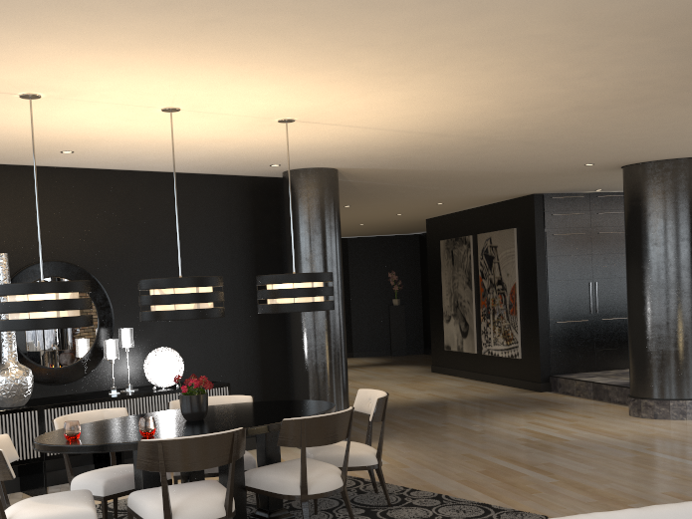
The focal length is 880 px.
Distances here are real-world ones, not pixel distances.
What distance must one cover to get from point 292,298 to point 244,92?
143 cm

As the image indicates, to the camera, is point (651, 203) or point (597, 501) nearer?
point (597, 501)

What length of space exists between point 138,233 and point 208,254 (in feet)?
2.48

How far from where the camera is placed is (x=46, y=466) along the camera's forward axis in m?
7.28

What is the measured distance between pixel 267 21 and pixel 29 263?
13.9ft

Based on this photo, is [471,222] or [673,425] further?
[471,222]

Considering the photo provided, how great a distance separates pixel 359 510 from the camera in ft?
19.6

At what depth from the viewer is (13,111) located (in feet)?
17.5

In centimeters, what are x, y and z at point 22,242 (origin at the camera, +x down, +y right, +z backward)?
(-14, -272, -730)

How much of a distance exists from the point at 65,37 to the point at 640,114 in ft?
14.5

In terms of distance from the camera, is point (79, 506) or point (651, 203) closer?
point (79, 506)

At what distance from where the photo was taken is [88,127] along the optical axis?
5.96 meters

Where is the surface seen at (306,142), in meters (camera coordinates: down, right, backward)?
(-0.92, -0.32, -7.12)

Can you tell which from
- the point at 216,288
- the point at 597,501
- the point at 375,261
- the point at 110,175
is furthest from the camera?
the point at 375,261

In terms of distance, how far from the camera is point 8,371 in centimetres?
665

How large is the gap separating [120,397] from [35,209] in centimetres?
176

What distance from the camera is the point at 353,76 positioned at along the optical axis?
198 inches

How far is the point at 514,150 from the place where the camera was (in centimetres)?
822

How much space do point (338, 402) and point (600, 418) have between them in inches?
122

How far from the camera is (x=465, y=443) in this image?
27.8ft

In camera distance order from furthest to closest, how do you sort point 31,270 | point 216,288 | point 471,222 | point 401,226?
point 401,226
point 471,222
point 216,288
point 31,270

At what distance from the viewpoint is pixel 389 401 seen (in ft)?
39.0

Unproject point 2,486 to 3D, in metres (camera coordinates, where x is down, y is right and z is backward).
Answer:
(1.31, -2.00, -4.93)
